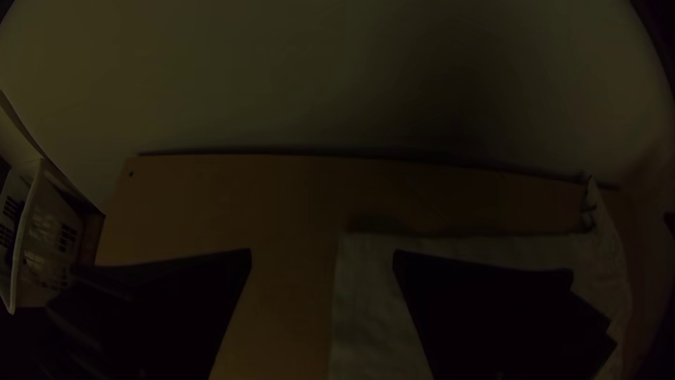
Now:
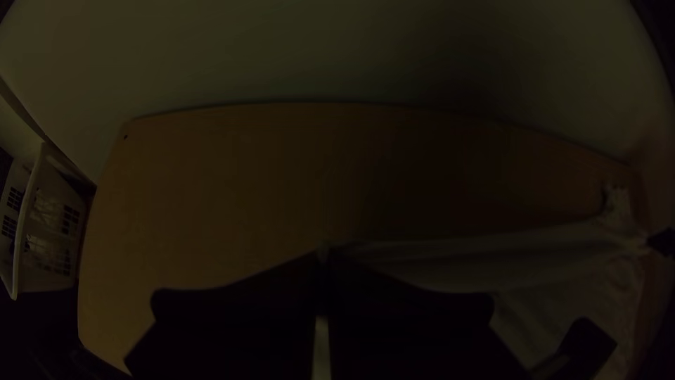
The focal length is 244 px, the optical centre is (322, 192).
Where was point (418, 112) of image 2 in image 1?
[414, 166]
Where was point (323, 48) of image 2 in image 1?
[329, 105]
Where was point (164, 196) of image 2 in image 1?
[175, 242]
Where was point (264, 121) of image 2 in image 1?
[271, 173]
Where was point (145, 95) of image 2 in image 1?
[150, 133]
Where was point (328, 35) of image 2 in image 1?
[334, 93]
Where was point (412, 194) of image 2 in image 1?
[407, 247]
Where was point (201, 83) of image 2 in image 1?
[208, 128]
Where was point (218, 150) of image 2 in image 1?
[227, 201]
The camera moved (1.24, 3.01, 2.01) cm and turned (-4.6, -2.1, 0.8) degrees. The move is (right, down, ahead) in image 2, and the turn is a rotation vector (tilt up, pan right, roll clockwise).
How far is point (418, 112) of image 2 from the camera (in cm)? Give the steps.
Match in image 1: (414, 166)
Lens distortion: too large to triangulate
Depth by eye ≈ 21.7 cm
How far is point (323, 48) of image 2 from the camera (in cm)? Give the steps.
Match in image 1: (329, 105)
Lens distortion: too large to triangulate
Depth by eye ≈ 19.2 cm
